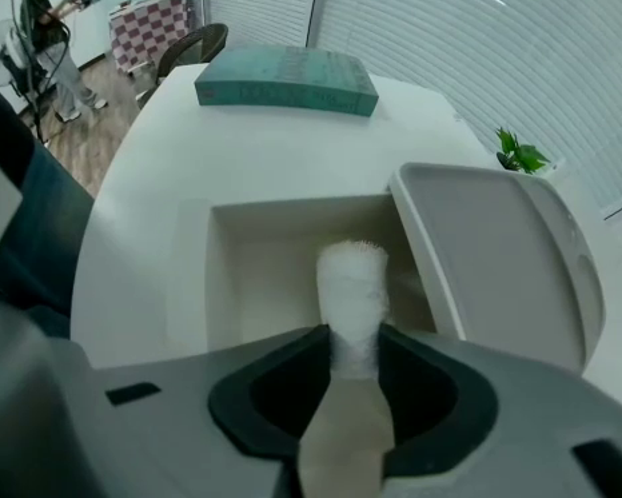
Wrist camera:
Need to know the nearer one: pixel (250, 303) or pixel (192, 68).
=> Pixel (250, 303)
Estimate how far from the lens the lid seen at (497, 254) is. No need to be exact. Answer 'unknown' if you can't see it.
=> 9 cm
